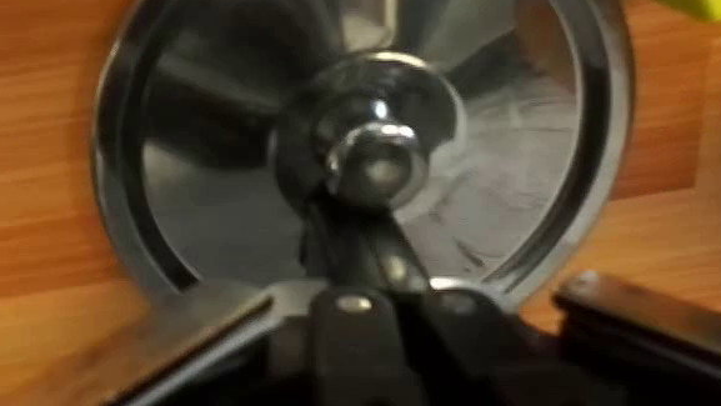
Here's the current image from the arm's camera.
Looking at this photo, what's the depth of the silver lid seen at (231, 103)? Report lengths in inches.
5.8
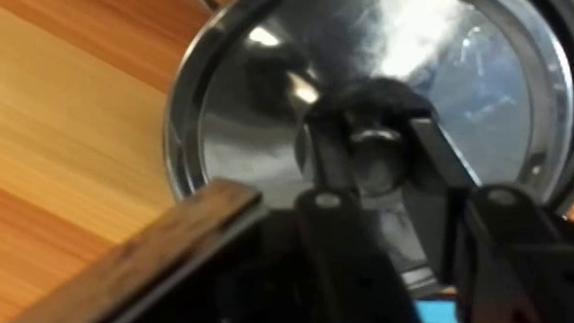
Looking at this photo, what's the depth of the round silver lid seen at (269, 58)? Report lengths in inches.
6.8
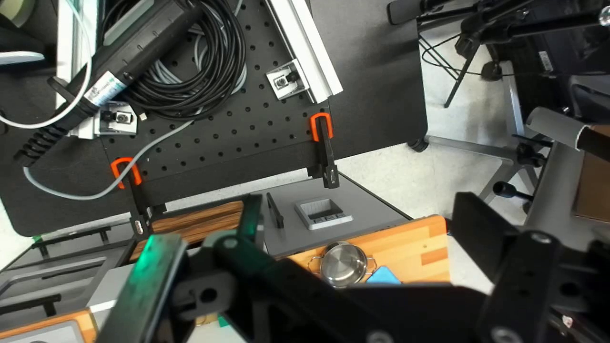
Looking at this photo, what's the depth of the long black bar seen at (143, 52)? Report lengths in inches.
16.4
